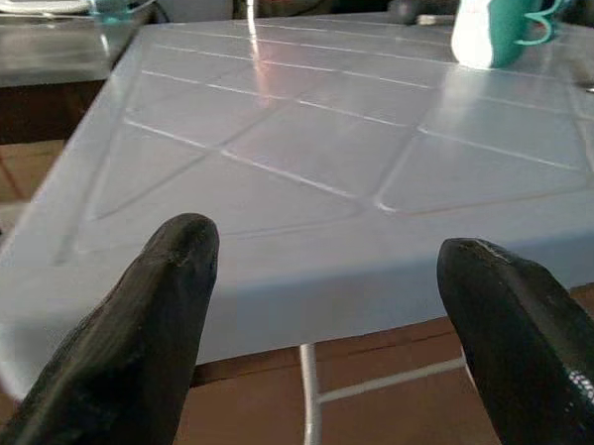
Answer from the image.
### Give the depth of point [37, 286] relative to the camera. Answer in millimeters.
about 148 millimeters

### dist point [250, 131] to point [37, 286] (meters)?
about 0.170 meters

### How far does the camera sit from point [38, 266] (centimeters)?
about 15.9 centimeters

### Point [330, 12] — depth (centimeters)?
about 91.7 centimeters

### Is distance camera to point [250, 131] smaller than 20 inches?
yes

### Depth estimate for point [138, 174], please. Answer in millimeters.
about 227 millimeters

